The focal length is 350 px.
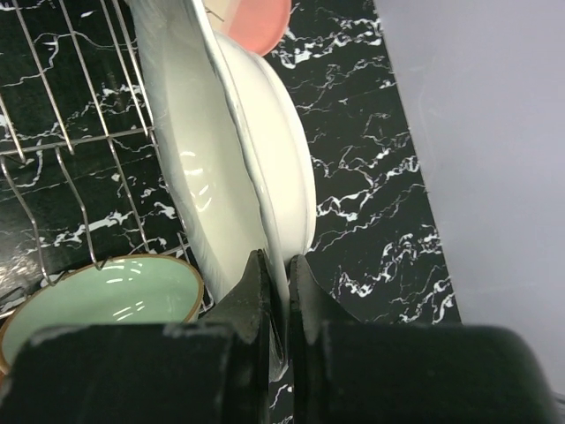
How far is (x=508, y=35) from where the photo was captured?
41.8cm

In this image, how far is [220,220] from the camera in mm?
228

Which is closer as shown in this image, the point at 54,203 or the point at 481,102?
the point at 54,203

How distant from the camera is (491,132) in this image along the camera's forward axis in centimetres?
47.6

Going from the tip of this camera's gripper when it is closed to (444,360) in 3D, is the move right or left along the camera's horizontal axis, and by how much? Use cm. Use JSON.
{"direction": "right", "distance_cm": 1.6}

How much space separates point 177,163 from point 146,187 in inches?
4.16

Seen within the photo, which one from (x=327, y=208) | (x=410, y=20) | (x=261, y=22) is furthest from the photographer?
(x=410, y=20)

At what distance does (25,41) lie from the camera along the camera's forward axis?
0.895ft

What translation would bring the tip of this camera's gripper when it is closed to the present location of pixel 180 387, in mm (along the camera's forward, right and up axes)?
(-114, -9, 2)

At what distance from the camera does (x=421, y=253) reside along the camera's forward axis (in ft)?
1.871

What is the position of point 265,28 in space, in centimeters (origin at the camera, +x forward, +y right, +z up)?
(39.7, -2.4, 21.6)

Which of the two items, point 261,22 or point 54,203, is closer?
point 54,203

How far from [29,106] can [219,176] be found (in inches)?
7.20

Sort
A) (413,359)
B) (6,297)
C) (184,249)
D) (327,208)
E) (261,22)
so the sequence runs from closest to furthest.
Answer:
(413,359) → (6,297) → (184,249) → (261,22) → (327,208)

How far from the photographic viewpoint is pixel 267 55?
1.334 feet

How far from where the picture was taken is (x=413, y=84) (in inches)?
20.89

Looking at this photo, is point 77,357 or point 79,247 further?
point 79,247

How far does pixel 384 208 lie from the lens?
520 millimetres

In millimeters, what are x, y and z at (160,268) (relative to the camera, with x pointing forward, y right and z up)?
(271, -99, -41)

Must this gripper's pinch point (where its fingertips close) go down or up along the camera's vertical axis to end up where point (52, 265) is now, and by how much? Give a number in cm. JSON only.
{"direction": "down", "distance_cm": 2.1}

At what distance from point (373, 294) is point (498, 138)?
277 millimetres

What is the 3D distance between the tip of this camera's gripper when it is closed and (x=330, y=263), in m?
0.313

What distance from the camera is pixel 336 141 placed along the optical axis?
46.7 centimetres

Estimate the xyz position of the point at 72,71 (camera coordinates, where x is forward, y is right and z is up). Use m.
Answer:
(0.291, -0.181, 0.122)

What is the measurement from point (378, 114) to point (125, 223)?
38.6 cm

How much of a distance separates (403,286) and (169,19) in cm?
49.5

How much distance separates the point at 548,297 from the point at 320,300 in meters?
0.567
